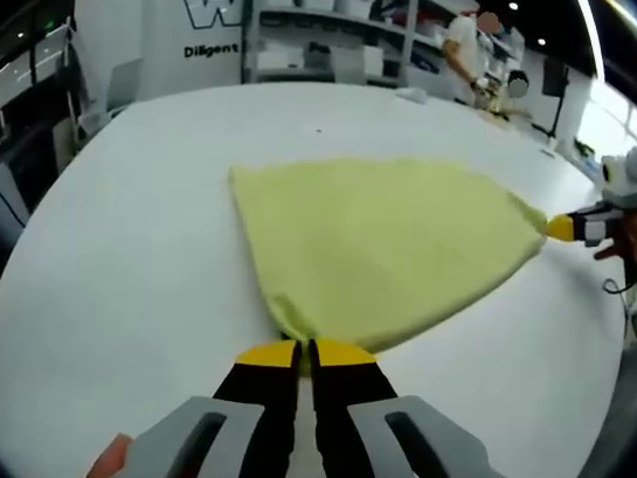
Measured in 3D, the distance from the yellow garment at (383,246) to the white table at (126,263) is 21 cm.
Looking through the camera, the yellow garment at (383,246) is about 18 cm away.
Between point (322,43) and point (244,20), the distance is 87 cm.
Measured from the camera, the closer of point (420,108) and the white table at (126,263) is the white table at (126,263).
